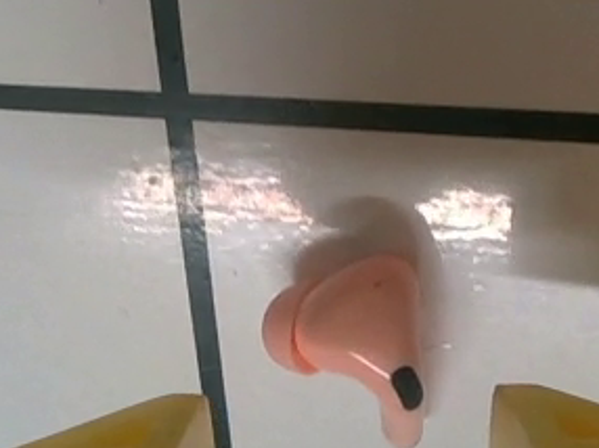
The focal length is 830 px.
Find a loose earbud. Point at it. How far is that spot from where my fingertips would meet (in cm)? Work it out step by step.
Where the fingertips would meet: at (348, 435), depth ≈ 9.3 cm
Loose earbud: at (346, 321), depth ≈ 10.4 cm
Ahead = object depth - fingertip depth = 10.4 - 9.3 = 1.1 cm
Right of the fingertips ≈ 0.0 cm
Down from the fingertips ≈ -1.0 cm
Straight-line distance = √(ahead² + right² + down²) = √(1.1² + 0.0² + (-1.0)²) = 1.5 cm
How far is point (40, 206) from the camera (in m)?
0.124
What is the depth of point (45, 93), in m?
0.116
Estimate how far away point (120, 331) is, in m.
0.131
